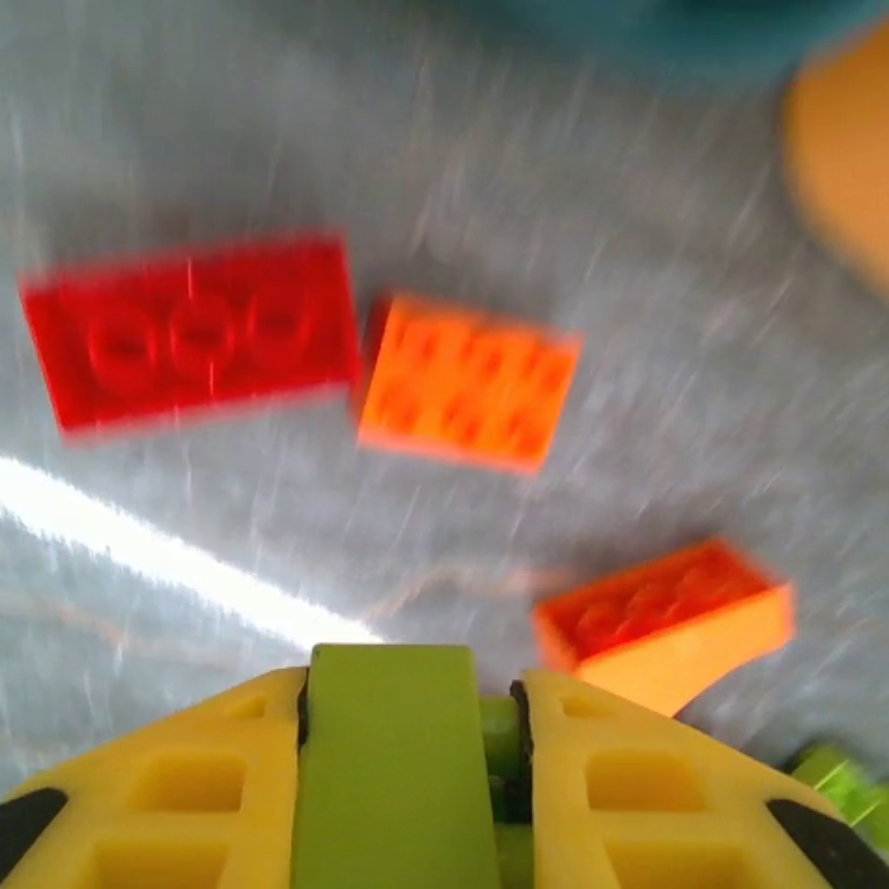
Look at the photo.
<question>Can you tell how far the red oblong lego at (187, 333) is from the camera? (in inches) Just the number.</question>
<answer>6.0</answer>
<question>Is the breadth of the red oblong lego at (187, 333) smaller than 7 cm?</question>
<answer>yes</answer>
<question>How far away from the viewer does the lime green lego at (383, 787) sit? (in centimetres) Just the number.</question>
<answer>6.8</answer>
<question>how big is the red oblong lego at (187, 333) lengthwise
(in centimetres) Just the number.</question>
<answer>6.4</answer>
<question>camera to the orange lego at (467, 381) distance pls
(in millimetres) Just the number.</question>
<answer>171</answer>
